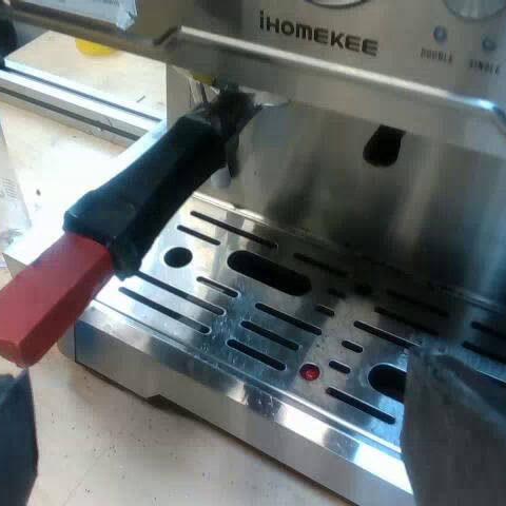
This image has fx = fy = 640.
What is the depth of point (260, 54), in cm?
21.3
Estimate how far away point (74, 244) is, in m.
0.227
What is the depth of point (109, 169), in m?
0.485
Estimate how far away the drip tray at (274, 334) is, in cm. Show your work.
Actual size: about 13.1 cm
Edge pixels: (257, 447), (353, 255)
Apparent size = sqrt((353 - 257)^2 + (447 - 255)^2) = 215 px
Distance from the camera = focal length * actual size / apparent size = 640 * 13.1 / 215 = 39.0 cm
